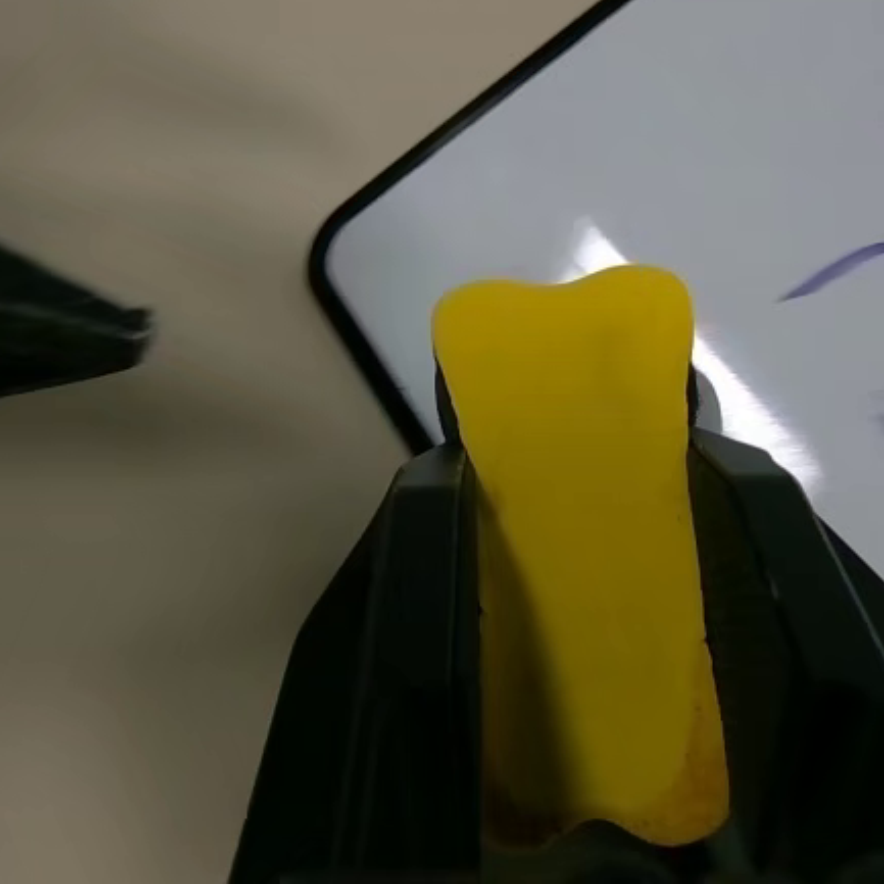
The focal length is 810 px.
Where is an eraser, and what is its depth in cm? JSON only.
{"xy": [578, 519], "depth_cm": 9.1}
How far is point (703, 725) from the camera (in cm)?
8.3
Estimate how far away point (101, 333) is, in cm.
8.3
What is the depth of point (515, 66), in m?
0.151
